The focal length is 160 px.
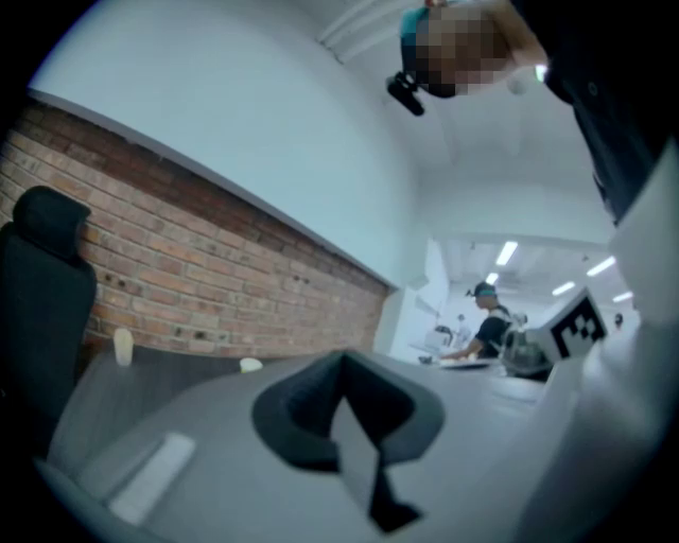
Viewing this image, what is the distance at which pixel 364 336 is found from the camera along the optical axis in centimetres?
135.1

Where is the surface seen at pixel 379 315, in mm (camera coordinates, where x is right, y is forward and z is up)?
(384, 1522, -436)

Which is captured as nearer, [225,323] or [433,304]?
[225,323]

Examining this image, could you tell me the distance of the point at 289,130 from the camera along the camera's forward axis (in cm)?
52.7

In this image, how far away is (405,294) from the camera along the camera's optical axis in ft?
4.916

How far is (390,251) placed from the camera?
127.8 centimetres

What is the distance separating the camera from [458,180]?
4.912 feet

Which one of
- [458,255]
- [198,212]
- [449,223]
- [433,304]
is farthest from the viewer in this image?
[458,255]

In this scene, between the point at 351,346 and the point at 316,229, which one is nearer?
the point at 316,229

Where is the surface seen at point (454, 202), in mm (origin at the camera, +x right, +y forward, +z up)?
(1265, 1472, 769)

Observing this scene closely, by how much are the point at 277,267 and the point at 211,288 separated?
293 millimetres

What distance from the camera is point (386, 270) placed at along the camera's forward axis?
1247 millimetres

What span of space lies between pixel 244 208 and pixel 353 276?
0.811 meters

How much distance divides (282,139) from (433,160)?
6.416ft

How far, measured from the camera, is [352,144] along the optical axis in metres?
0.821

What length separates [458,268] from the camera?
14.952ft

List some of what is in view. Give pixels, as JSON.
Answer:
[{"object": "beige cup", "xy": [123, 346]}]

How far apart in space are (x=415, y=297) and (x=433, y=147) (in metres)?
1.779
